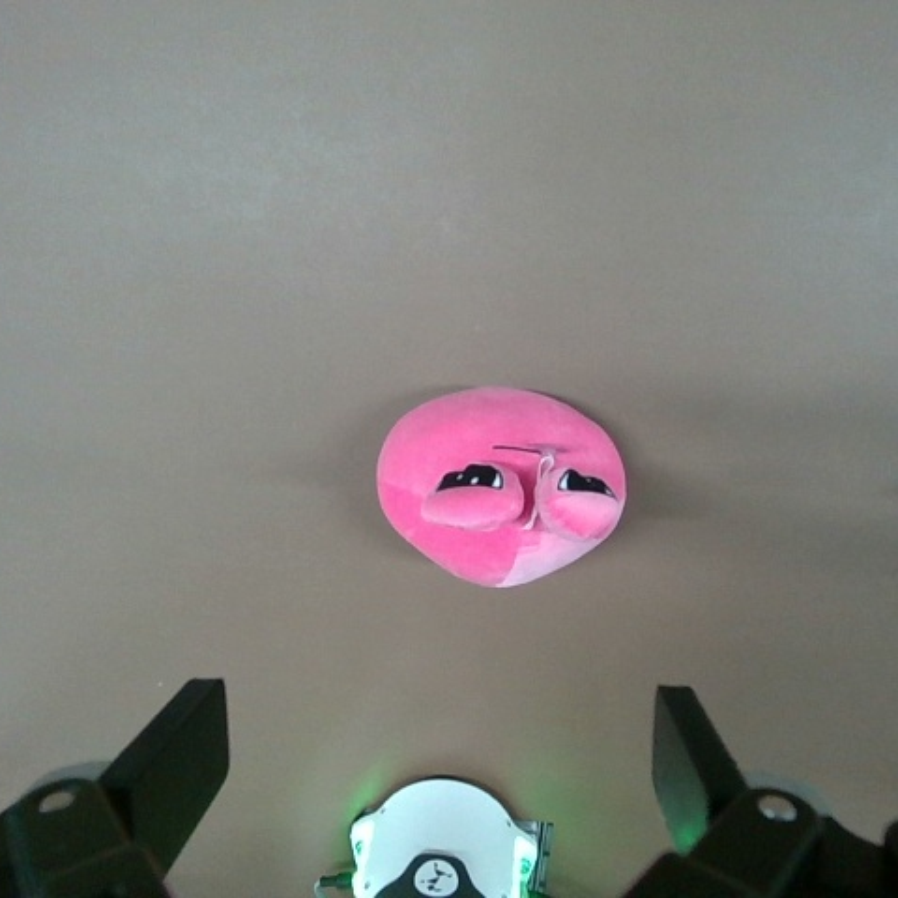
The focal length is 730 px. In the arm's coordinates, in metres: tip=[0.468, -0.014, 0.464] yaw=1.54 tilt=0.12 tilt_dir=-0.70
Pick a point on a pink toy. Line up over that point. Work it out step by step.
Pink toy: at (500, 481)
Where the gripper would land: (504, 470)
Offset right in the image ≈ -0.002 m
Offset up in the image ≈ -0.004 m
Image right, in the arm's axes = (cos(yaw), sin(yaw)) = (cos(1.54), sin(1.54)) = (0.031, 1.000)
Image up, in the arm's axes = (-sin(yaw), cos(yaw)) = (-1.000, 0.031)
Move = offset right · image right + offset up · image up = -0.002 · (0.031, 1.000) + (-0.004) · (-1.000, 0.031) = (0.004, -0.002) m
Target = tip + move = (0.468, -0.014) + (0.004, -0.002) = (0.472, -0.016) m
Length of the move = √(0.004² + (-0.002)²) = 0.004 m
Lined up before the move (within 0.02 m)? 0.004 < 0.02, so yes
